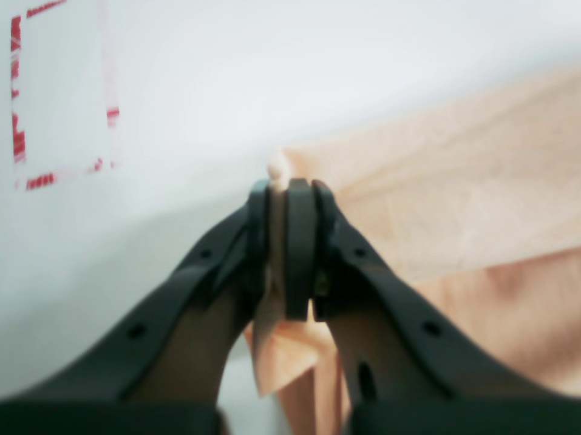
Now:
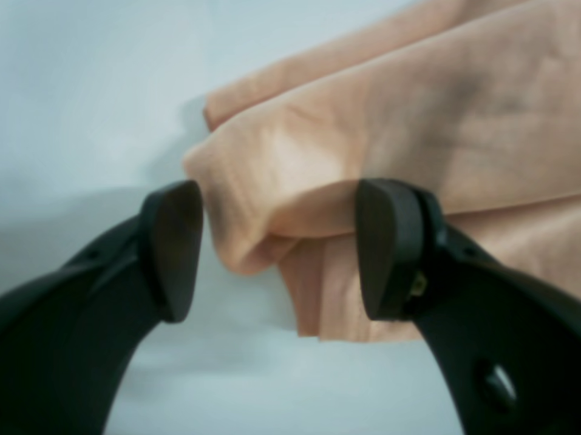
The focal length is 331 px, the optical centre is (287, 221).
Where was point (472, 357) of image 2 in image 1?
on the gripper
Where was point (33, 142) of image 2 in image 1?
out of view
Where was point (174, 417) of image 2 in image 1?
out of view
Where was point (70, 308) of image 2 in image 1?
on the gripper
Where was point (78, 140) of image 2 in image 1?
out of view
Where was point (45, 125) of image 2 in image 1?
out of view
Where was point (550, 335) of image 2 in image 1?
on the gripper
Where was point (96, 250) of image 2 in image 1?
on the gripper
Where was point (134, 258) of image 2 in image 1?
on the gripper
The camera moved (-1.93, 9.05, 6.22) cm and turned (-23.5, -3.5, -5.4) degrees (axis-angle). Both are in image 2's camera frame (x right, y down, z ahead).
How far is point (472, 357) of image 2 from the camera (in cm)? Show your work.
Same point in image 1: it moves with the camera, so can't triangulate
Depth by eye ≈ 7.2 cm
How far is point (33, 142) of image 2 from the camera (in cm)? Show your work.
Same point in image 1: out of view, so can't triangulate
Depth by eye ≈ 17.1 cm
